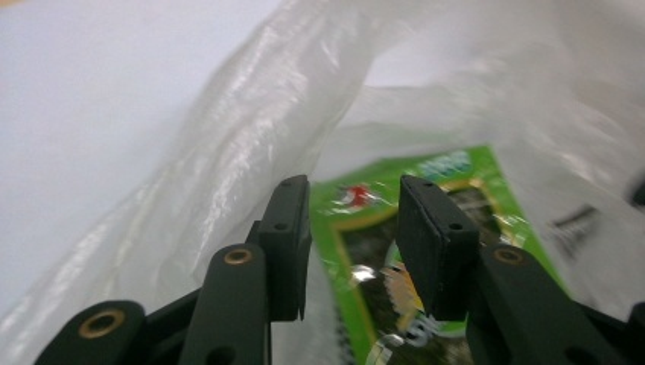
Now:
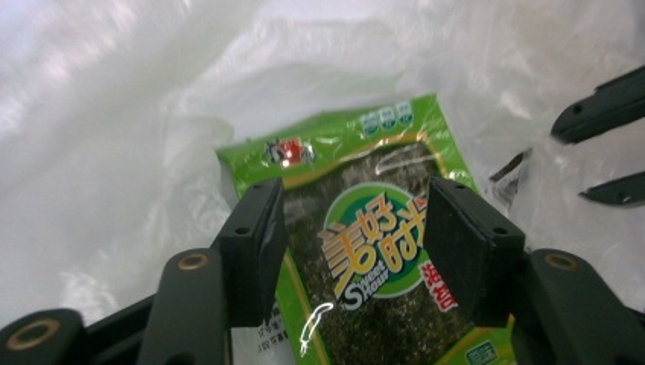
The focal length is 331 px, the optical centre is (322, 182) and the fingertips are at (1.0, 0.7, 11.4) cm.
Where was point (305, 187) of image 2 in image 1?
[370, 229]
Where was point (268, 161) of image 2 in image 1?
[337, 203]
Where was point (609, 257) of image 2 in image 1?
out of view
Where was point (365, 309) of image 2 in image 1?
[429, 346]
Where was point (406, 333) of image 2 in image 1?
out of view
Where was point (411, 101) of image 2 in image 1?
[467, 150]
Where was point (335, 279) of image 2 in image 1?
[399, 314]
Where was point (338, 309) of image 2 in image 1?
[402, 344]
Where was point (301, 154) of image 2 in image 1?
[367, 197]
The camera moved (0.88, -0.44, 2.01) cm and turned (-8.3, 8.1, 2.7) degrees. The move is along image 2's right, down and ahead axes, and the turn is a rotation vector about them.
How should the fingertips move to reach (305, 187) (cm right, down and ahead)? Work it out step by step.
Match in image 1: (370, 229)
Lens distortion: small
Corrected for the turn = (370, 229) rotated by (8.3, -8.1, -2.7) degrees = (324, 179)
Parallax in x = 324 - 305 = 19 px
Pixels from centre = 324 - 322 = 2 px
Depth = (focal length * move right - pixels from centre * move ahead) / parallax = (331 * 0.88 - 2 * 2.01) / 19 = (291.28 - 4.02) / 19 = 287.26 / 19 = 15.1 cm
Right of the camera = (x - centre x) * depth / focal length = (305 - 322) * 15.1 / 331 = -0.8 cm
Down from the camera = (y - centre y) * depth / focal length = (187 - 182) * 15.1 / 331 = 0.2 cm
From the fingertips = (right, down, depth) - fingertips = (-0.8, 0.2, 15.1) - (1.0, 0.7, 11.4) = (-1.8, -0.5, 3.7) cm
Is that point where the fingertips would close? no
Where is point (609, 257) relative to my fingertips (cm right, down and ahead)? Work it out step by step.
Match in image 1: out of view, so can't triangulate
Depth by eye: about 17.7 cm
Right of the camera: about 15.5 cm
Down from the camera: about 4.1 cm
From the fingertips = (right, down, depth) - fingertips = (15.5, 4.1, 17.7) - (1.0, 0.7, 11.4) = (14.5, 3.4, 6.3) cm
Is that point where the fingertips would close? no
